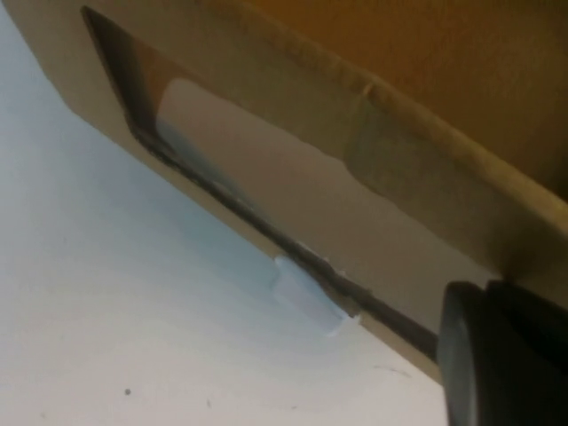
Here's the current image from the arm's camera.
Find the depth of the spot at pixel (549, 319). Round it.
about 9 centimeters
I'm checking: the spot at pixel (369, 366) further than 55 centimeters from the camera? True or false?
false
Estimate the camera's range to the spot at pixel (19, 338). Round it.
about 32 centimeters
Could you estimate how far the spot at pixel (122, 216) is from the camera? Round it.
about 37 centimeters
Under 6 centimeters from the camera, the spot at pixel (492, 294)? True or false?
false
